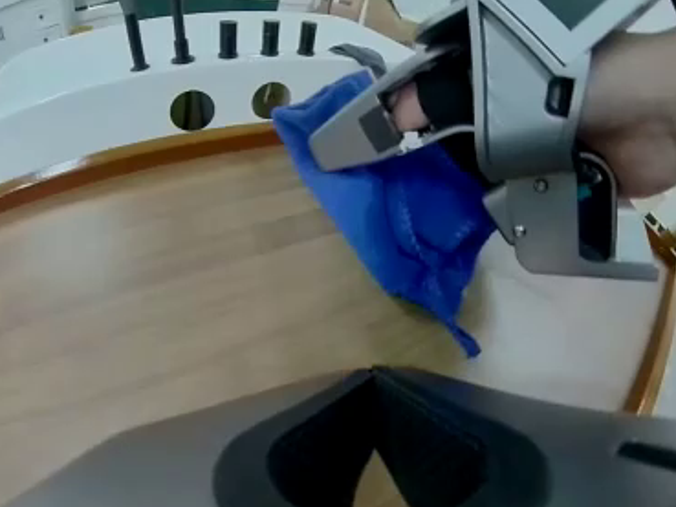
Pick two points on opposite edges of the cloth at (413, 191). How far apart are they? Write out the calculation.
Actual size: about 7.0 cm
Edge pixels: (355, 251), (449, 156)
Size in the image = sqrt((449 - 355)^2 + (251 - 156)^2) = 134 px
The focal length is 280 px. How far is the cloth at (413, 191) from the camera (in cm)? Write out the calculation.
Depth = focal length * actual size / size in the image = 280 * 7.0 / 134 = 14.6 cm
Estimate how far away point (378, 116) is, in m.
0.123
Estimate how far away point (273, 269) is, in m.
0.139
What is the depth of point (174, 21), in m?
0.424
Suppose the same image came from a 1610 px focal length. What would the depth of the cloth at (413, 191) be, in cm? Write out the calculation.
Depth = focal length * actual size / size in the image = 1610 * 7.0 / 134 = 84.1 cm
